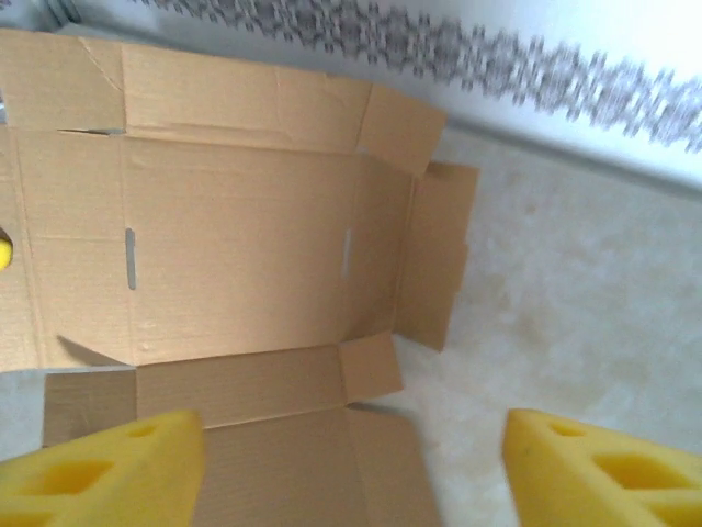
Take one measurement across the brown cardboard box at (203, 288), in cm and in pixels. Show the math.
True span ≈ 29.4 cm
Edge pixels: (8, 268), (449, 314)
Span in pixels = sqrt((449 - 8)^2 + (314 - 268)^2) = 443 px
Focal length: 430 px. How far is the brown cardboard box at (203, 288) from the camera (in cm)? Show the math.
Depth = focal length * true span / span in pixels = 430 * 29.4 / 443 = 28.5 cm
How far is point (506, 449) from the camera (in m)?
0.093
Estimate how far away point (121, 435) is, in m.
0.077
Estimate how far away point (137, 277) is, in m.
0.271
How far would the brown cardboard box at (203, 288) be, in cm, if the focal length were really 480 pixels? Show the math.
Depth = focal length * true span / span in pixels = 480 * 29.4 / 443 = 31.9 cm
